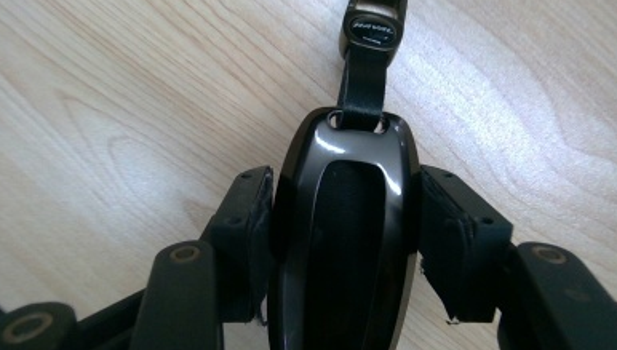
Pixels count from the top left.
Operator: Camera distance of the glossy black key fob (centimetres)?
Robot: Roughly 9.0 centimetres.
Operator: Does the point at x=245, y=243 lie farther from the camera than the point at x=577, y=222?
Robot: no
